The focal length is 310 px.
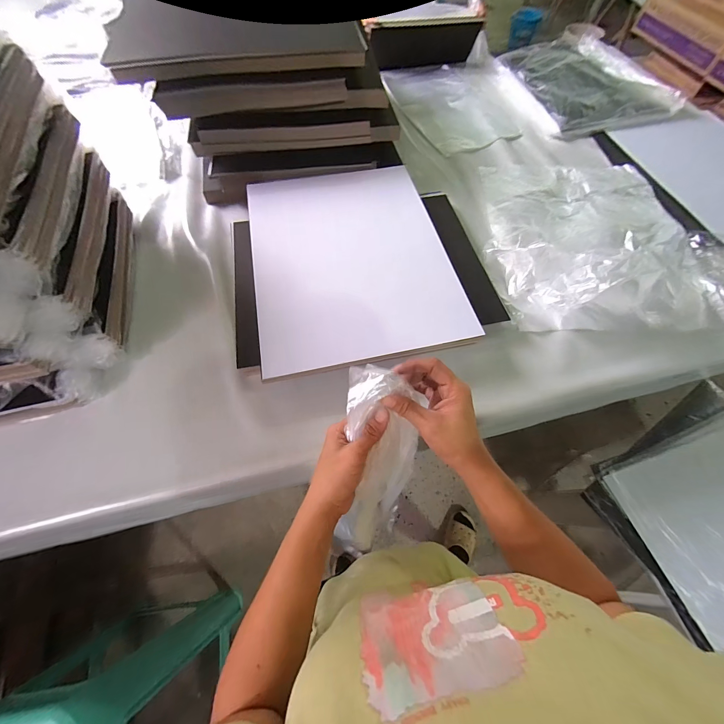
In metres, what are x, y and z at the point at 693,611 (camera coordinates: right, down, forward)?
(0.625, 0.471, 0.593)

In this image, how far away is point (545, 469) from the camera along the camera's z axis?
129.5cm

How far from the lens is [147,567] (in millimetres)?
1055

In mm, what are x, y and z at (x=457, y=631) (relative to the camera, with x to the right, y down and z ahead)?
(66, 186, 217)

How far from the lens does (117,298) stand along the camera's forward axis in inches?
22.66

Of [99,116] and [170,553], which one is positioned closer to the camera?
[99,116]

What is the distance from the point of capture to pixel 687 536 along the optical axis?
644mm

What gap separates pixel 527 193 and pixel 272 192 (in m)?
0.611

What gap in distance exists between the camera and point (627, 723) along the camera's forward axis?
0.489 feet

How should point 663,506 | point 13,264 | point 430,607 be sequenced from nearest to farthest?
point 430,607 → point 13,264 → point 663,506

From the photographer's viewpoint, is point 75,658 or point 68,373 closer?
point 68,373

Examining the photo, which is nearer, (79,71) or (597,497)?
(597,497)

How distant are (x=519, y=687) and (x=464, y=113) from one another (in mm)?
1221

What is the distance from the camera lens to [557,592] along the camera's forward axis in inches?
8.97

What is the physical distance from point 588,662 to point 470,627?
68 millimetres

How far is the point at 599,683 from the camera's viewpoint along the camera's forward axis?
0.545 ft

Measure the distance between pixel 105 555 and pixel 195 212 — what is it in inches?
43.30

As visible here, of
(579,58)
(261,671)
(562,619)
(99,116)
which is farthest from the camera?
(579,58)

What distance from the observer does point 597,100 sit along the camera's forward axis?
0.926 meters

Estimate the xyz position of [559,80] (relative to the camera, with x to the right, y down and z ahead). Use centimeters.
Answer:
(61.2, -87.4, 97.5)

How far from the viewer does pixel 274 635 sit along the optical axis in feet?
0.925

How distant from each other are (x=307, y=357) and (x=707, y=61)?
207.2 cm

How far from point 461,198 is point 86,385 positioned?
0.888 metres
